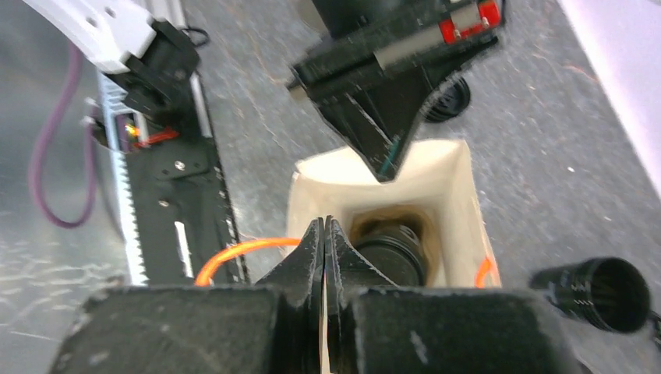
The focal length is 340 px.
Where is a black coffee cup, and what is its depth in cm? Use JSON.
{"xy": [613, 298], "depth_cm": 43.5}
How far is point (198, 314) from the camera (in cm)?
3.2
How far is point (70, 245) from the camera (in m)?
0.406
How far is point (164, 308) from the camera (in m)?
0.033
